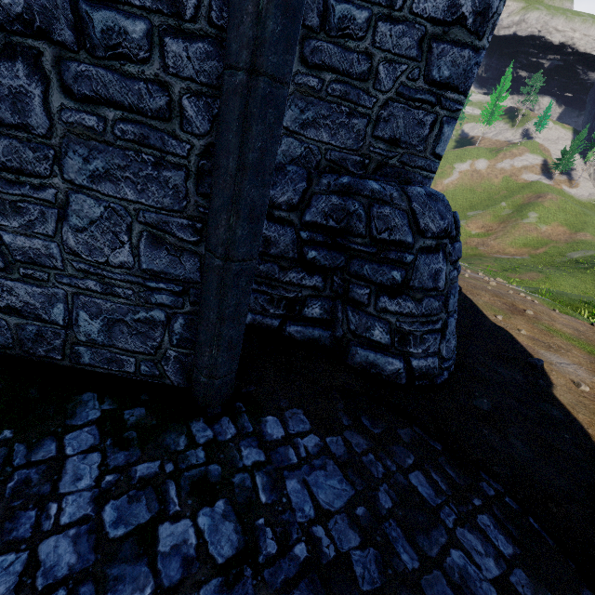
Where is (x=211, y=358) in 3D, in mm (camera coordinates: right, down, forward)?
(-877, 621, 3035)

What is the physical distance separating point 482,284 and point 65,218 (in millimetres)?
13974

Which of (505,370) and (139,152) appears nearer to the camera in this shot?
(139,152)

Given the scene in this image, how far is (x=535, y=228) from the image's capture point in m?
50.6

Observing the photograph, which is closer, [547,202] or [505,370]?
[505,370]

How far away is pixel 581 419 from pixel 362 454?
13.9 ft

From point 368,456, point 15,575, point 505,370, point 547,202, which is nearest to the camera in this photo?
point 15,575

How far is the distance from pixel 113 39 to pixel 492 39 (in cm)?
11201

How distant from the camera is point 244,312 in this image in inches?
116

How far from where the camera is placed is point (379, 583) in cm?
235

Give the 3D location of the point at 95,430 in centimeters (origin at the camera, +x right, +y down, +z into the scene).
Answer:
(-196, 130, 289)

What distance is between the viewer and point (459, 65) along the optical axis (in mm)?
4062

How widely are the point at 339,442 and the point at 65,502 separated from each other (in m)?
2.56

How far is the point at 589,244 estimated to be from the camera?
1775 inches

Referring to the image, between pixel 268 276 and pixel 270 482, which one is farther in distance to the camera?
pixel 268 276

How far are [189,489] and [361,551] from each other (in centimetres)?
156

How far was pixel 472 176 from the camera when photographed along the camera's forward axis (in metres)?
65.7

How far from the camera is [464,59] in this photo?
13.2 feet

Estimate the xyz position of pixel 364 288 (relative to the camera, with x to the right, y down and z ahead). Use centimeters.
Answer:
(101, -13, 446)

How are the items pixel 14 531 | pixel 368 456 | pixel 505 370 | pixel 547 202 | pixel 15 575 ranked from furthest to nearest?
pixel 547 202
pixel 505 370
pixel 368 456
pixel 14 531
pixel 15 575

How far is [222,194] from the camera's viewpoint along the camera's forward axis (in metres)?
2.35

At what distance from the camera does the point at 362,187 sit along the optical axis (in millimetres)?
4418

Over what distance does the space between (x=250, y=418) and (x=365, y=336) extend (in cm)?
210
